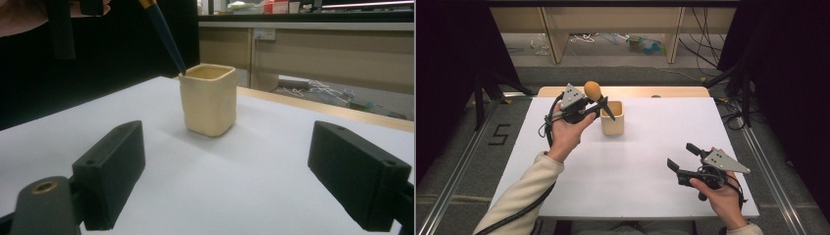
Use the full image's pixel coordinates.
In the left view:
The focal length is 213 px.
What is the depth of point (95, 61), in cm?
70.0
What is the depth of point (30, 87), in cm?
57.7
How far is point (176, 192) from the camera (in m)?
0.273
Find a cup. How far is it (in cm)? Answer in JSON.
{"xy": [210, 101], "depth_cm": 33.8}
